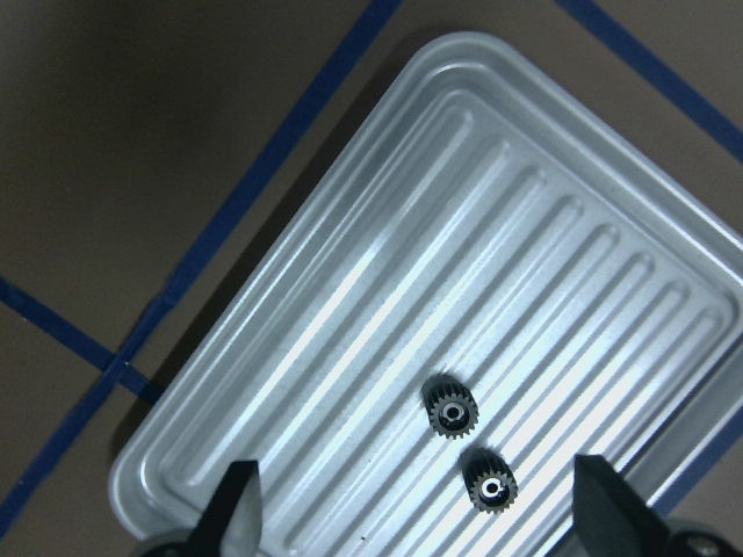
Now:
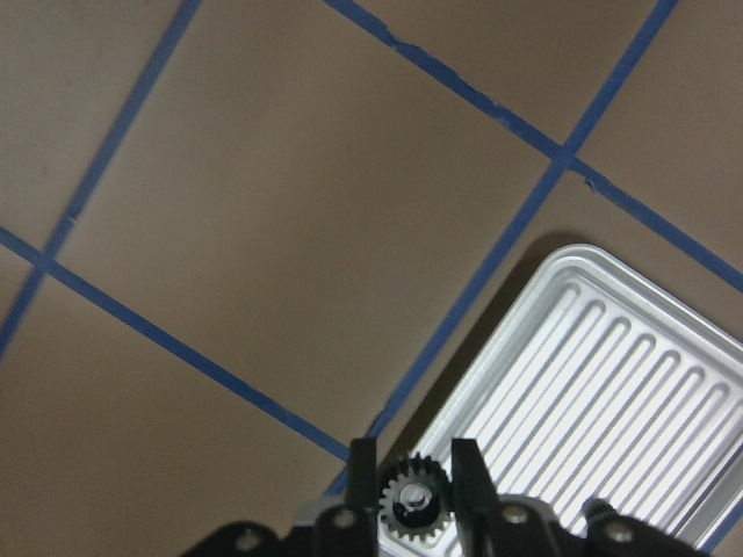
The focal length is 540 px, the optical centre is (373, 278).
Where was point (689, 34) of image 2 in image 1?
out of view
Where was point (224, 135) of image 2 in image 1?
out of view
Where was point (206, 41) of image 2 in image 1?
out of view
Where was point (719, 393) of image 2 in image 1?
[674, 291]
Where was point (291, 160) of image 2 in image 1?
out of view
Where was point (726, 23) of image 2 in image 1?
out of view
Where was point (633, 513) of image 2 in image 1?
[538, 468]
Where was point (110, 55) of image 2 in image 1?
out of view
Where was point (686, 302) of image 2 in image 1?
[634, 143]
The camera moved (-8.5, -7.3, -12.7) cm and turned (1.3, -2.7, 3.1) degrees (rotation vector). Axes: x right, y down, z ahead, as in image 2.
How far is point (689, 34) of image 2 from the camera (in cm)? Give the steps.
In image 1: out of view, so can't triangulate
Depth by eye ≈ 32.2 cm
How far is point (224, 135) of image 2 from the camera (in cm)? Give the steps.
In image 1: out of view, so can't triangulate
Depth by eye ≈ 33.6 cm
